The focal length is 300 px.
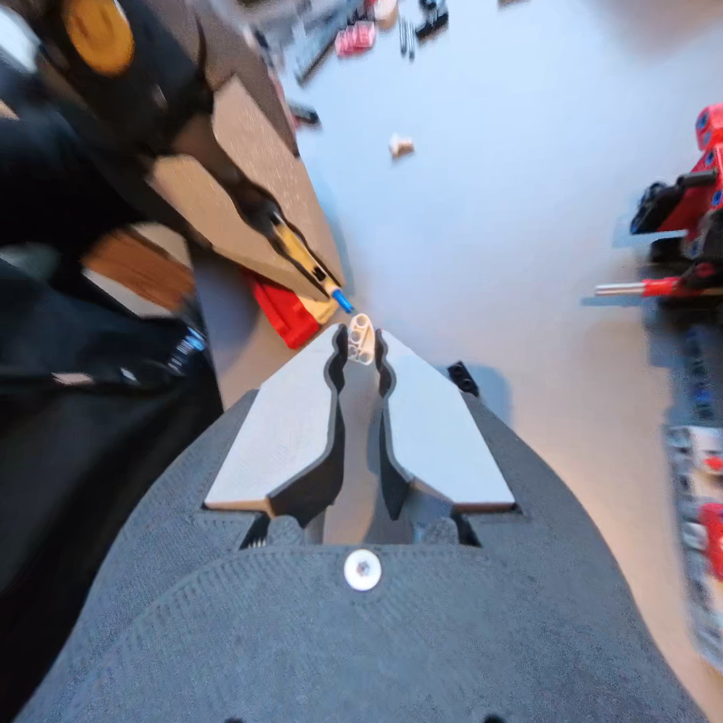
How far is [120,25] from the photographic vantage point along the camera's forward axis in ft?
0.418

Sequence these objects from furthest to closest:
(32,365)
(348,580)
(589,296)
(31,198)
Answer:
(31,198) > (32,365) > (589,296) > (348,580)

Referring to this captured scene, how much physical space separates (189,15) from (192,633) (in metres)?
0.208

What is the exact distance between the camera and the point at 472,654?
0.135 ft

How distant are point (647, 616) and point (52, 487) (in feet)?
0.920

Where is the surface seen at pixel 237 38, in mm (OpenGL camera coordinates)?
(-54, 142, -133)

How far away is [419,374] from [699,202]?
0.400 ft

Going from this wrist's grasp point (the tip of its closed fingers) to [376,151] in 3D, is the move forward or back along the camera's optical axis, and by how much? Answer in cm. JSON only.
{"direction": "forward", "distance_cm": 6.2}

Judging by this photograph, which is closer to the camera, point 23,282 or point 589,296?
point 589,296

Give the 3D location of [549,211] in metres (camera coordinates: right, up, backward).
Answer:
(0.098, 0.078, -0.158)

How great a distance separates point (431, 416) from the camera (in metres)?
0.086

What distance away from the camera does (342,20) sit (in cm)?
26.0

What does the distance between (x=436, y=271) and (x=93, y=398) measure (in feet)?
0.767

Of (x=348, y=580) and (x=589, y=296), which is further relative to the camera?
(x=589, y=296)

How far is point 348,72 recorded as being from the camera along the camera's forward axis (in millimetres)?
251

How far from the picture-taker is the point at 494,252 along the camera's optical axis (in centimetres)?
16.3

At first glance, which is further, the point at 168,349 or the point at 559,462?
the point at 168,349

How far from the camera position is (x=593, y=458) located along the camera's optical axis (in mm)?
122

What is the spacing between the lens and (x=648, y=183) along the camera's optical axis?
0.474 ft

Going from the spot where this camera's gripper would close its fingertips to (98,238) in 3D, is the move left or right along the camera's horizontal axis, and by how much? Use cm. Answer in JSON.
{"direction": "left", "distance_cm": 26.9}

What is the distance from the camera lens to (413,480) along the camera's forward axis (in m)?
0.068

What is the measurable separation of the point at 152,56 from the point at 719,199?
0.723 ft

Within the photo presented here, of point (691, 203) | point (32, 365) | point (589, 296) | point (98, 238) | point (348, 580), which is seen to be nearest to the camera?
point (348, 580)

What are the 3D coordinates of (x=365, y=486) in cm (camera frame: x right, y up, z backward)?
(0.2, -6.3, -15.3)

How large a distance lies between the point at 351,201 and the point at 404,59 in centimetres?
12.6

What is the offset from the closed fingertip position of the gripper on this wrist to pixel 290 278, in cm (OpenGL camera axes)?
(-3.7, 3.1, -0.9)

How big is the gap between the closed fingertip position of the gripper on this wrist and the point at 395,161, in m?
0.135
